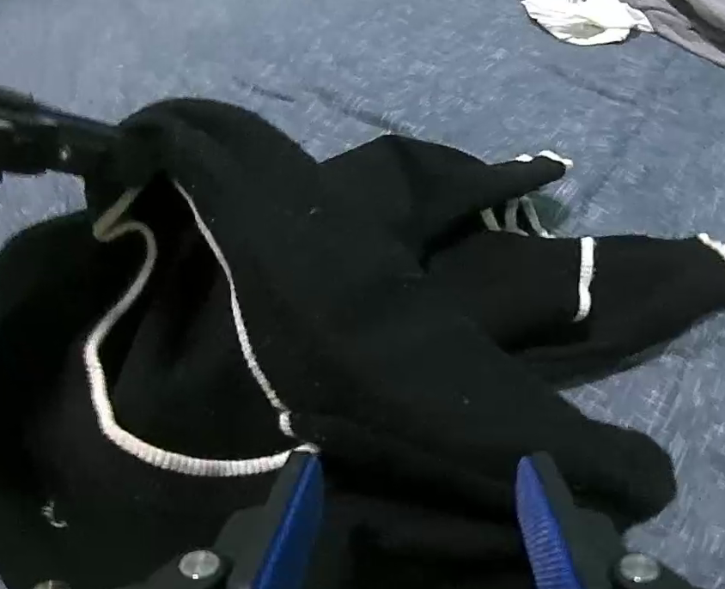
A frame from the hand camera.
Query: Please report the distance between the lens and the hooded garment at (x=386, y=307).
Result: 15.6 cm.
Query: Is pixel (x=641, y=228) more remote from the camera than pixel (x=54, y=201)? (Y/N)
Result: N.
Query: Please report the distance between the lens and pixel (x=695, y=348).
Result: 26.0 cm.
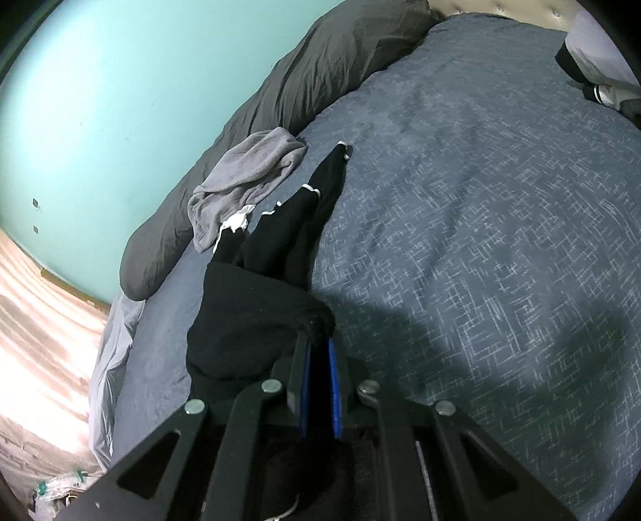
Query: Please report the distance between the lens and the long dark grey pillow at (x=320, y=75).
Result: 56.2 cm.
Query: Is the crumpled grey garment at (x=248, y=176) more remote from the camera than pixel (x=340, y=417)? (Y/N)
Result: Y.
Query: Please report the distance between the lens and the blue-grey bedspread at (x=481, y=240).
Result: 17.0 cm.
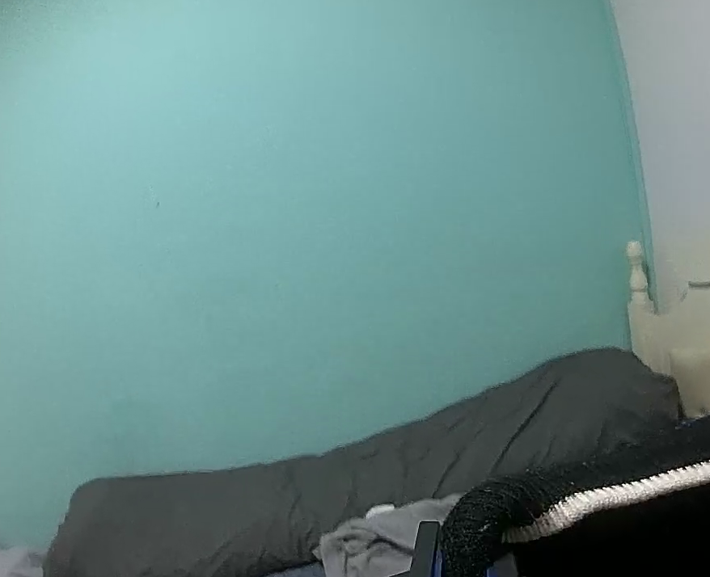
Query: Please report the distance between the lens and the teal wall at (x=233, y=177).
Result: 132.0 cm.
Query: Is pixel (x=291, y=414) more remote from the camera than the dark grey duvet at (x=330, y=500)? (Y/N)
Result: Y.
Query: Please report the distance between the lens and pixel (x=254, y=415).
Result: 132.9 cm.
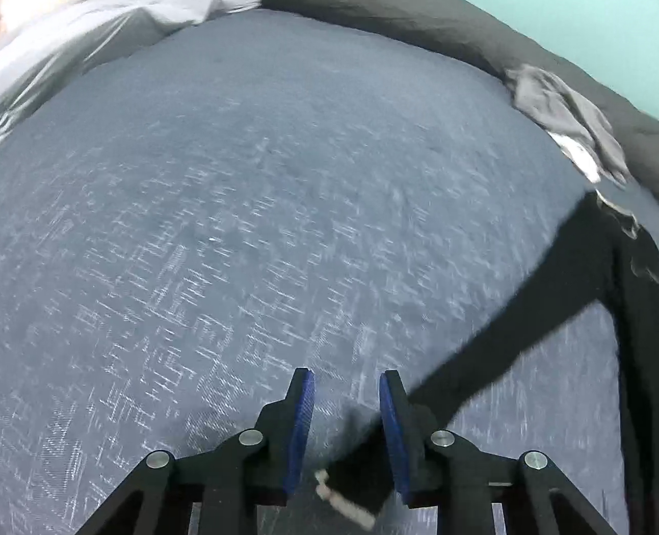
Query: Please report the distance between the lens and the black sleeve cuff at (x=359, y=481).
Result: 14.2 cm.
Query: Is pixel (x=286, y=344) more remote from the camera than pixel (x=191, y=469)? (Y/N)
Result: Y.
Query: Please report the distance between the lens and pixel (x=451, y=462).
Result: 6.4 cm.
